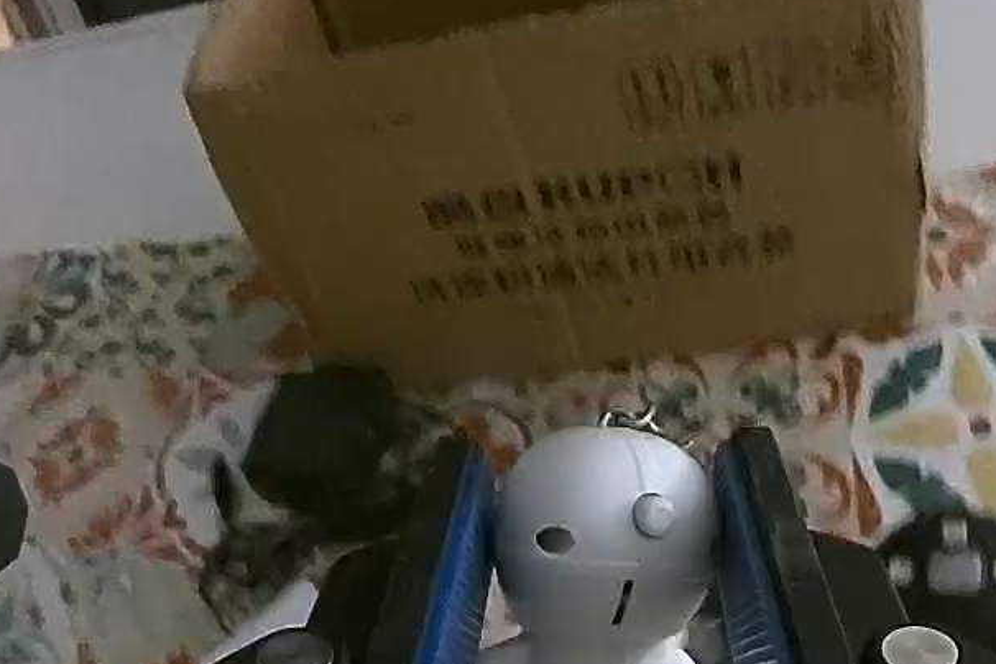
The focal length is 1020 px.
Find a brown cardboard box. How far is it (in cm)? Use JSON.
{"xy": [579, 106], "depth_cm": 29.9}
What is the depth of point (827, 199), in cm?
32.4
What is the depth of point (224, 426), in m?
0.39
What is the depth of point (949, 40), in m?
0.51
